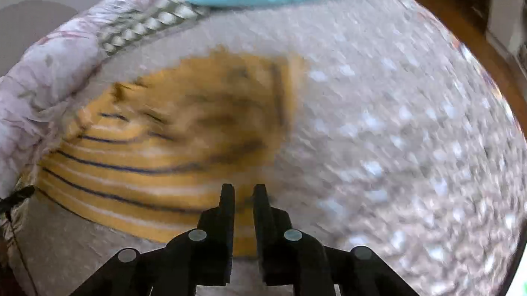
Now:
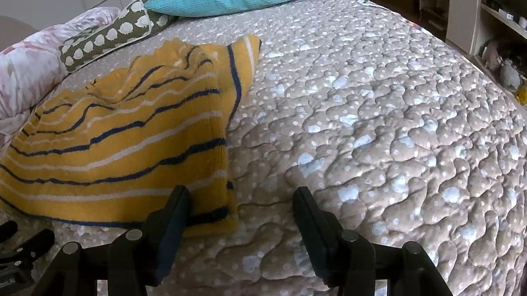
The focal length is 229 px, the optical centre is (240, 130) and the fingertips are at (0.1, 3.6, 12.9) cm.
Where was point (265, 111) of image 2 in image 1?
[305, 149]
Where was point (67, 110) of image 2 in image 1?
[121, 125]
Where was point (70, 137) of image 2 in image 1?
[127, 153]
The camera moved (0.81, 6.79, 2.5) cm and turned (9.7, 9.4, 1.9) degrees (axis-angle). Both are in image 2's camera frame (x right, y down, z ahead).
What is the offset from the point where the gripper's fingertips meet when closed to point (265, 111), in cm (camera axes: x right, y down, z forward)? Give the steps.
Match in image 1: (305, 149)
Lens distortion: small
Without the rotation = (305, 149) rotated by (-9.7, -9.4, -1.9) degrees = (268, 186)
Parallax in y = 186 - 111 = 75 px
Pixels from centre = 186 - 130 = 56 px
Depth = (focal length * move down - pixels from centre * move ahead) / parallax = (229 * 6.79 - 56 * 2.5) / 75 = (1554.91 - 140) / 75 = 1414.91 / 75 = 18.9 cm
Right of the camera = (x - centre x) * depth / focal length = (265 - 240) * 18.9 / 229 = 2.1 cm
Down from the camera = (y - centre y) * depth / focal length = (111 - 130) * 18.9 / 229 = -1.6 cm
From the fingertips = (right, down, depth) - fingertips = (2.1, -1.6, 18.9) - (0.1, 3.6, 12.9) = (2.0, -5.2, 6.0) cm
Would closing now pinch that exact spot? no
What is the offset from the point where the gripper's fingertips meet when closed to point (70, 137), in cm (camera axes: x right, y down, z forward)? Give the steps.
Match in image 1: (127, 153)
Lens distortion: large, but it mostly cancels out here
Without the rotation = (127, 153) rotated by (-9.7, -9.4, -1.9) degrees = (72, 203)
Parallax in y = 203 - 137 = 66 px
Pixels from centre = 203 - 130 = 73 px
Depth = (focal length * move down - pixels from centre * move ahead) / parallax = (229 * 6.79 - 73 * 2.5) / 66 = (1554.91 - 182.5) / 66 = 1372.41 / 66 = 20.8 cm
Right of the camera ≈ -19.3 cm
Down from the camera ≈ 0.8 cm
From the fingertips = (right, down, depth) - fingertips = (-19.3, 0.8, 20.8) - (0.1, 3.6, 12.9) = (-19.4, -2.8, 7.9) cm
Would closing now pinch that exact spot? no
